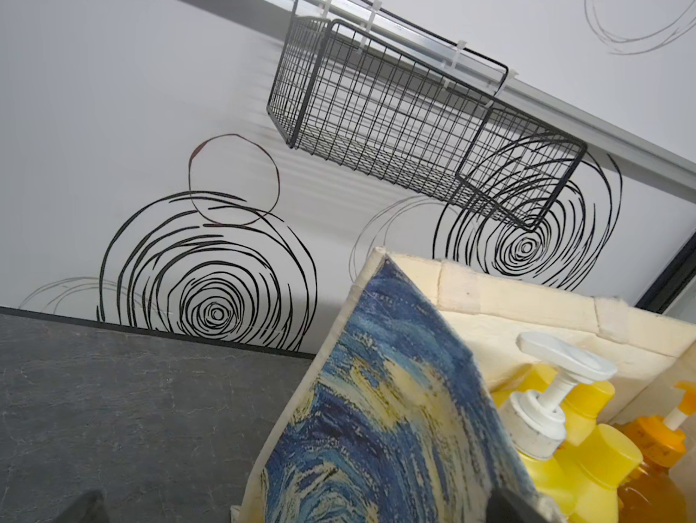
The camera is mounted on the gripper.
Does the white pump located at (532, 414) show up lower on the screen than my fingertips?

No

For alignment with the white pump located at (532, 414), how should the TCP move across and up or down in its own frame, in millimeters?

Right: 140 mm / down: 89 mm

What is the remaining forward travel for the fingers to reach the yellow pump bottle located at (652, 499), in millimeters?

142 mm

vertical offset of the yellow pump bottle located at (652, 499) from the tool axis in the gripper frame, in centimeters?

Down: 20 cm

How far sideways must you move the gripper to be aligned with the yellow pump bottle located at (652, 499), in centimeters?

Right: 28 cm

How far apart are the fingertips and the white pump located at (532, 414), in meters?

0.20 m

